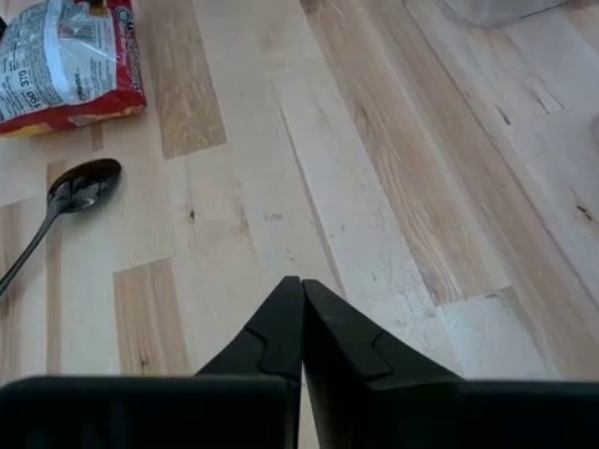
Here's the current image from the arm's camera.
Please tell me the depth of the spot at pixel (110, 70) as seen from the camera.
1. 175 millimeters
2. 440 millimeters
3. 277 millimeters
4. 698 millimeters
3. 277 millimeters

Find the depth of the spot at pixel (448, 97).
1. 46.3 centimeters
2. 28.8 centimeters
2. 28.8 centimeters

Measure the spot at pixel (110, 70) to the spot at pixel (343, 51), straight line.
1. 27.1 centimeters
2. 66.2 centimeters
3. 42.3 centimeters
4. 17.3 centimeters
4. 17.3 centimeters

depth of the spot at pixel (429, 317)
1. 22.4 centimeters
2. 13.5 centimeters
1. 22.4 centimeters

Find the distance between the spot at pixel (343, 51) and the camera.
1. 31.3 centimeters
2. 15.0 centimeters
1. 31.3 centimeters

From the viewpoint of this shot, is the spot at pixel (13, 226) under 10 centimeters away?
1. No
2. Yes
1. No

